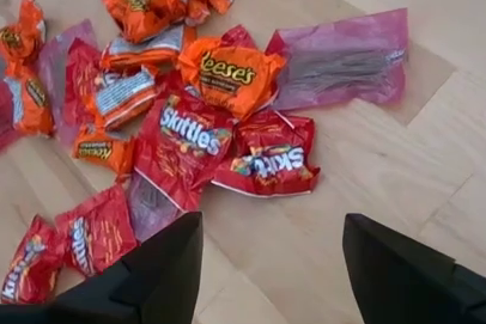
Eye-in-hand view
If the arm on the image's right takes whichever of the two is further right, which does it take, the pinkish-mauve wrapper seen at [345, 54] or the red packet seen at [38, 257]?
a: the red packet
b: the pinkish-mauve wrapper

b

Suppose a camera move to centre the red packet seen at [38, 257] is too small. Which side of centre will the red packet seen at [38, 257] still be on, right or left?
a: right
b: left

b

Suppose the wrist-camera picture is spun 180 degrees. Of the red packet seen at [38, 257] or the pinkish-mauve wrapper, which ends up closer to the image's top?
a: the pinkish-mauve wrapper
b: the red packet

b

Is this statement true or false: the orange packet seen at [230, 72] is not to the left of the pinkish-mauve wrapper?
a: true
b: false

b

If each object's y is its pixel distance from the top edge of the image, which is nearer zero, the pinkish-mauve wrapper or the red packet seen at [38, 257]?
a: the pinkish-mauve wrapper
b: the red packet

a

